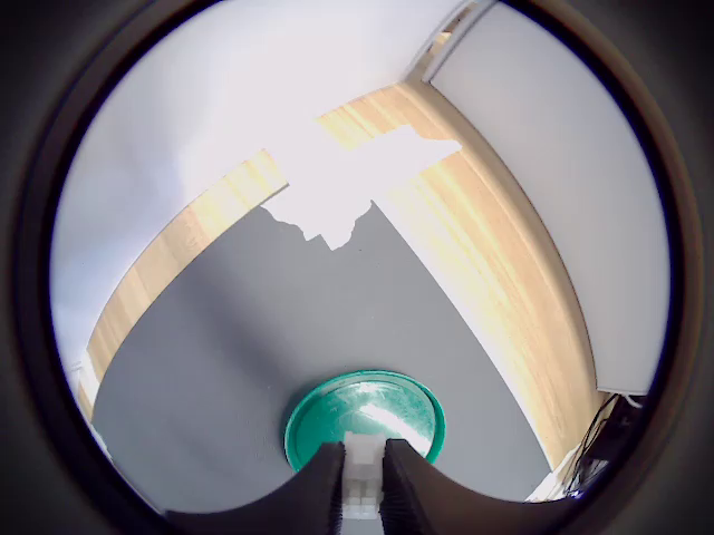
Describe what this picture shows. A fisheye view from a gripper shows a shiny round green object on a grey mat, with light wood and white surfaces around it and a patch of bright glare.
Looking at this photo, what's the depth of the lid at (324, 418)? approximately 14.1 cm
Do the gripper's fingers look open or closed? Nearly or fully closed
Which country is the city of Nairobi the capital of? Nairobi is the capital of Kenya.
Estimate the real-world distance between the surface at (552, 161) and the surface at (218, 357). approximately 21.9 cm
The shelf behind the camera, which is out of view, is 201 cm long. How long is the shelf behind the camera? The shelf behind the camera is 201 cm long.
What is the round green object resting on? A grey surface
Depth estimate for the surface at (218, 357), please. approximately 13.8 cm
